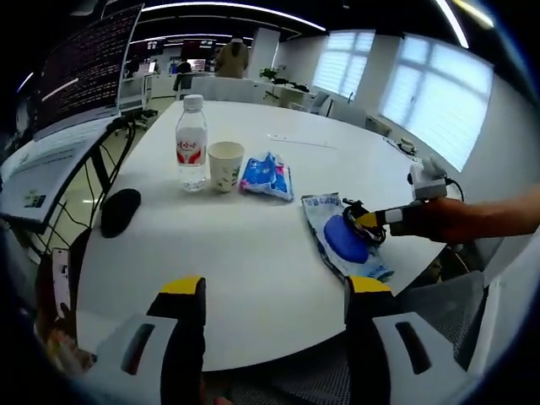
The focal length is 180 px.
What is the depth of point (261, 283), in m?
0.217
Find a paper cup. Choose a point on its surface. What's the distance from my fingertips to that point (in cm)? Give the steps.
Where the fingertips would meet: at (271, 269), depth ≈ 12.4 cm
Paper cup: at (222, 176), depth ≈ 30.6 cm
Ahead = object depth - fingertip depth = 30.6 - 12.4 = 18.2 cm
Right of the fingertips ≈ -9.2 cm
Down from the fingertips ≈ -9.3 cm
Distance = √(ahead² + right² + down²) = √(18.2² + (-9.2)² + (-9.3)²) = 22.4 cm
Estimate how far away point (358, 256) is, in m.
0.269
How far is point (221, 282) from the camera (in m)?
0.204
